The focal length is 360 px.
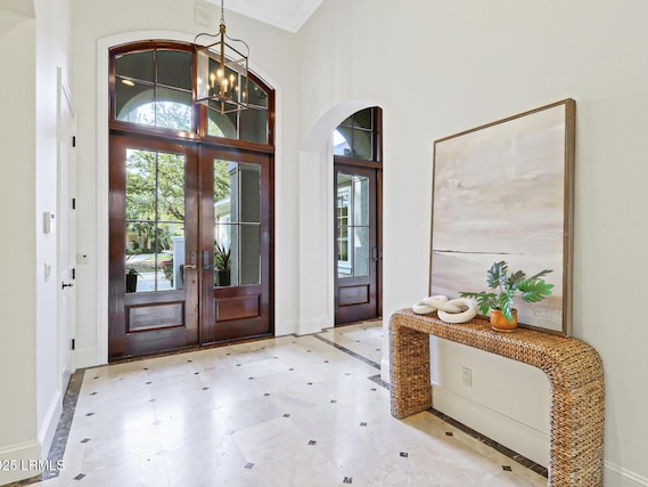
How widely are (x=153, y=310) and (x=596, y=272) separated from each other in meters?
4.11

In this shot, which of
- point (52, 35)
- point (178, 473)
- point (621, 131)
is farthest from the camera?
point (52, 35)

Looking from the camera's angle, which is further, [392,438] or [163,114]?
[163,114]

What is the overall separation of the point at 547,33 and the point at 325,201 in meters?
3.37

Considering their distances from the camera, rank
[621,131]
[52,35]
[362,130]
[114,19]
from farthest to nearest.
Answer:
[362,130], [114,19], [52,35], [621,131]

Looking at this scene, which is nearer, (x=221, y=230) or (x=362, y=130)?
(x=221, y=230)

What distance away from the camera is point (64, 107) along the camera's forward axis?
10.2 ft

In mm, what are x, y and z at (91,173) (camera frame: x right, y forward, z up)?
(-2377, 3778, 713)

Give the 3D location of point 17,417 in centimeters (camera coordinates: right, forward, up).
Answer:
(-171, 208, -97)

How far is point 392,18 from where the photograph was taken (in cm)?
319

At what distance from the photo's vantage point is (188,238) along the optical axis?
428 cm

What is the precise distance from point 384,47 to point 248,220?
8.39ft

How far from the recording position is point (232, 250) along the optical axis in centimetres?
458

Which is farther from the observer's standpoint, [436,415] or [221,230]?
[221,230]

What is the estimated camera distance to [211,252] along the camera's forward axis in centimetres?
441

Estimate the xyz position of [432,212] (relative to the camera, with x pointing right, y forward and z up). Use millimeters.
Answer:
(854, 2773, 242)

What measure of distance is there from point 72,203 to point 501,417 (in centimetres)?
415

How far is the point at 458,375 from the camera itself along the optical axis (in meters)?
2.59

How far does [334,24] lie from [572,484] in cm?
453

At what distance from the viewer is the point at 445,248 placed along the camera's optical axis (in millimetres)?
2634

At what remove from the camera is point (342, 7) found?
13.0ft

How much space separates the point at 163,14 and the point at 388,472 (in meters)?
4.94

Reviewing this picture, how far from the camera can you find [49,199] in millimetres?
2499
